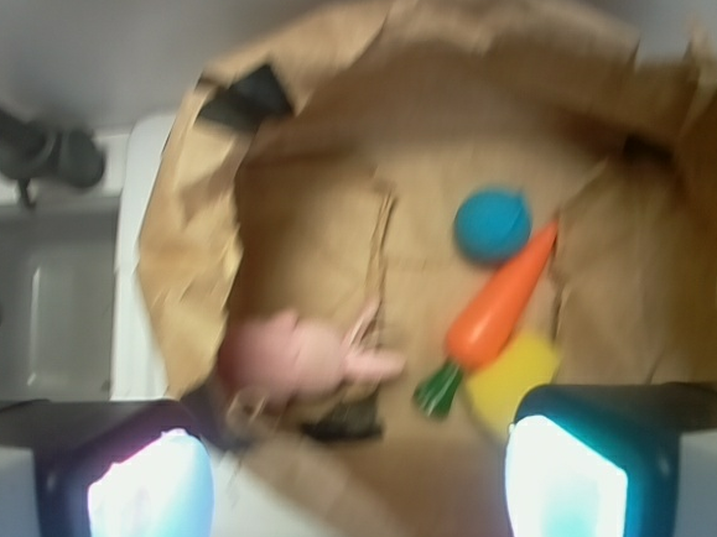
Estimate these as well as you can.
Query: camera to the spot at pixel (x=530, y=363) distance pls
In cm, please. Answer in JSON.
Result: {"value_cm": 20.9}
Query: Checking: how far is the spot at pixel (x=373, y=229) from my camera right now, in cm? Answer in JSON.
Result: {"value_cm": 24.2}
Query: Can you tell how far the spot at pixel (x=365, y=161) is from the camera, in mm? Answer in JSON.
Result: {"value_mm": 249}
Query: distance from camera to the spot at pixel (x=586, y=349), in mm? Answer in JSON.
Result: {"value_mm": 227}
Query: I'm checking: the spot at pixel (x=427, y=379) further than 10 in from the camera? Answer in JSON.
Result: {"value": false}
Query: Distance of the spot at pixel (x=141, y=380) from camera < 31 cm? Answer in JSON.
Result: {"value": true}
